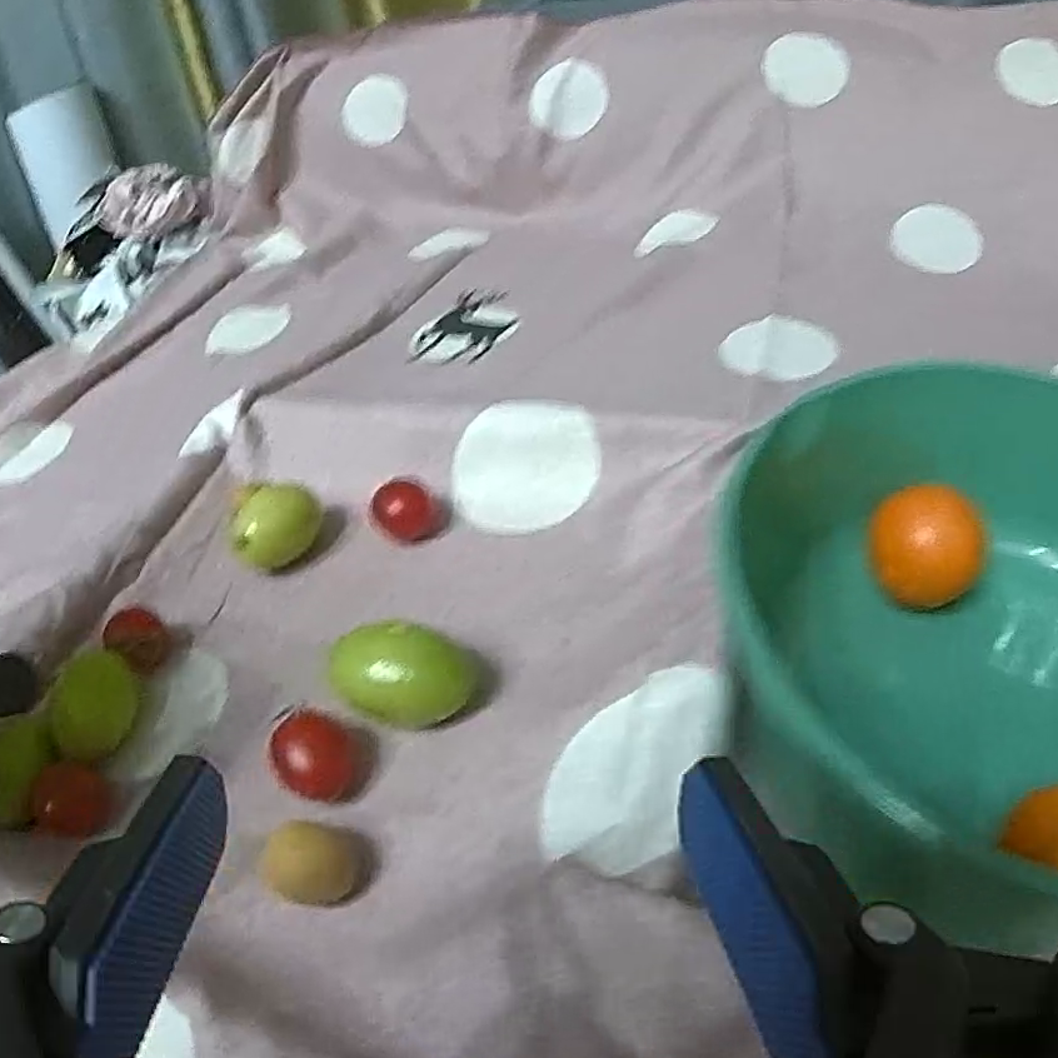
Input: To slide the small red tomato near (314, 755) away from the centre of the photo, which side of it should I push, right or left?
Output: right
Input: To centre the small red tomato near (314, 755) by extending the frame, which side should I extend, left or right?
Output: left
